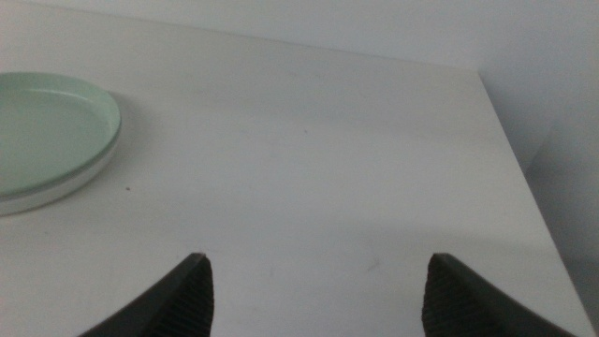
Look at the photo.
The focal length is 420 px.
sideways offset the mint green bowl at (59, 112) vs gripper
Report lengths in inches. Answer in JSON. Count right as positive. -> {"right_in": -10}
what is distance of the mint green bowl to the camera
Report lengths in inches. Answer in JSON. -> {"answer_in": 17}
